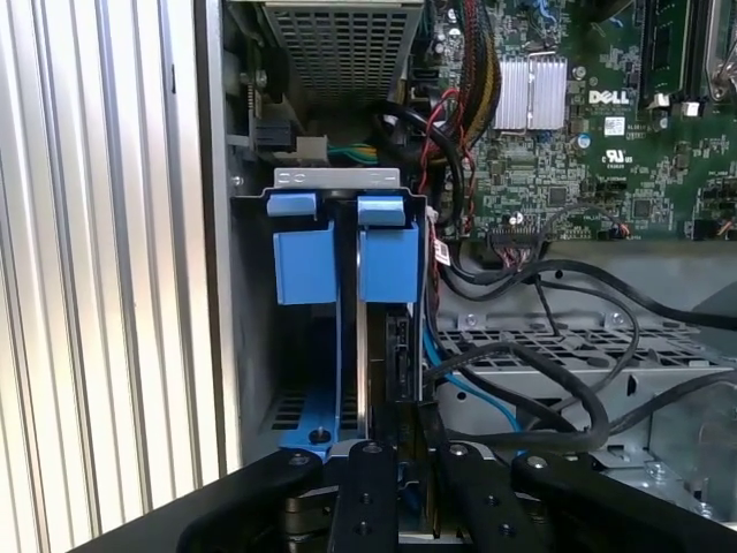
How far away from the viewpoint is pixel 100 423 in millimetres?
326

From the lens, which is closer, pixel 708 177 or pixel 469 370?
pixel 469 370

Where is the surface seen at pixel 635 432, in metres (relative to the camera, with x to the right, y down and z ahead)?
(0.140, 0.079, 0.237)

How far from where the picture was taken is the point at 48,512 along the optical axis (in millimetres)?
332

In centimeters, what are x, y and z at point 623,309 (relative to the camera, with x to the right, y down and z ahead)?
(17.9, 1.9, 31.6)

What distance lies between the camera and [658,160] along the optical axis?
0.299 metres

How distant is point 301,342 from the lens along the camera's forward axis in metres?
0.299

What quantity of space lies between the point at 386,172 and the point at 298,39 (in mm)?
62

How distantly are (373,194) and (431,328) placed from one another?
9.0 cm

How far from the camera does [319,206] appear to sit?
0.542 feet

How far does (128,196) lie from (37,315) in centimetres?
10.6

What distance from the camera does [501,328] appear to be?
309 mm

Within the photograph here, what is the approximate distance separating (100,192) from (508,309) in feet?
0.953

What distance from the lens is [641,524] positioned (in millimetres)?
79

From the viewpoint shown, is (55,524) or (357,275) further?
(55,524)

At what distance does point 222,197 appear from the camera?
150mm

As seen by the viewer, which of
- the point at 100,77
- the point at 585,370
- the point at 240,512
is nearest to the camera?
the point at 240,512

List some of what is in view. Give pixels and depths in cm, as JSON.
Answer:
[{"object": "case wall", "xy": [226, 277], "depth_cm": 15.3}, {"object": "disk", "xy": [365, 358], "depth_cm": 17.6}, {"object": "perforated grey cage", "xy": [576, 351], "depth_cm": 26.1}]
